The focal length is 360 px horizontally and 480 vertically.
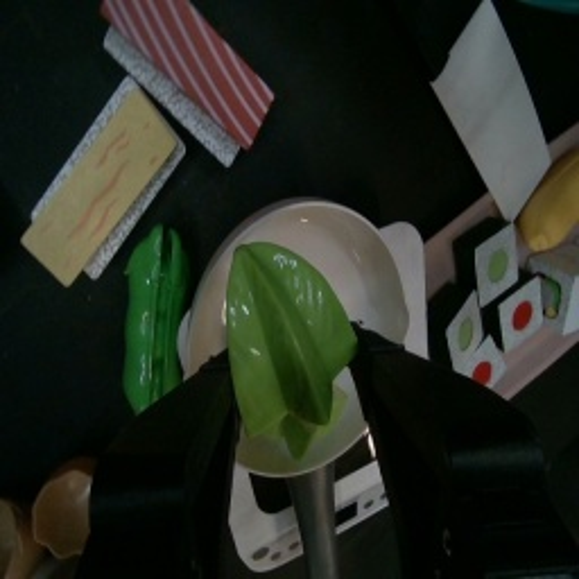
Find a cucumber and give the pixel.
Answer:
[154,317]

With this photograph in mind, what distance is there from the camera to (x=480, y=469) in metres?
0.07

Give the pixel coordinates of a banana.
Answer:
(555, 204)

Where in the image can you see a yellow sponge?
(100, 182)

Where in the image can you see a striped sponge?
[195,57]

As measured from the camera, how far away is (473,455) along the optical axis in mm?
71

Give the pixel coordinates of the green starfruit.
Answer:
(290, 340)

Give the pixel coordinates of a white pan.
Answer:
[356, 249]
